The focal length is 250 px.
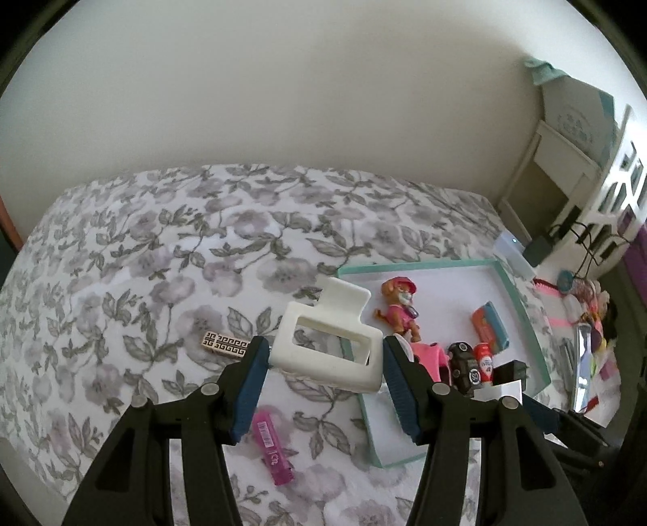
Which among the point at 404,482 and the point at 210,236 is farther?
the point at 210,236

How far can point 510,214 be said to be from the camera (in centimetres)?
52.6

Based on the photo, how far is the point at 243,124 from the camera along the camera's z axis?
1.416 ft

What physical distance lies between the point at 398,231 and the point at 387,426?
0.939 ft

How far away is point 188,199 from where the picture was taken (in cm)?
39.8

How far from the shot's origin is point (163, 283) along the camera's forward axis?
0.292 m

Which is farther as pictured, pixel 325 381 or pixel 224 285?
pixel 224 285

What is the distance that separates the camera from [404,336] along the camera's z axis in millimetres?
281

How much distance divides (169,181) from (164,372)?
405mm

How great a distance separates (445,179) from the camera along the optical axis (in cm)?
53.9

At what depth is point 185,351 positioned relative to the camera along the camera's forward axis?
24.5 cm

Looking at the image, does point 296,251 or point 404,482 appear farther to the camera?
point 296,251

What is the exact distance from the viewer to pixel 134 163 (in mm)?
450

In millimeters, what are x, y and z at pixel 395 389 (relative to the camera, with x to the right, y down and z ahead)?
(28, 44, 88)

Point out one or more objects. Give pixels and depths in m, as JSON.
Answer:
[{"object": "patterned metal barrette", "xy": [225, 344], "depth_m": 0.245}, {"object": "pink clip", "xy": [273, 451], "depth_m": 0.190}, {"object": "floral bedspread", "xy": [162, 263], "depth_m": 0.306}, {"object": "teal-rimmed tray", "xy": [514, 301], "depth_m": 0.314}]

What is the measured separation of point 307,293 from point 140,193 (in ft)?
1.428

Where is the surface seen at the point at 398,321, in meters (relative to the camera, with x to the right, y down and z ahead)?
(0.085, 0.048, 0.267)

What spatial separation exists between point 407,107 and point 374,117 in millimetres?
77
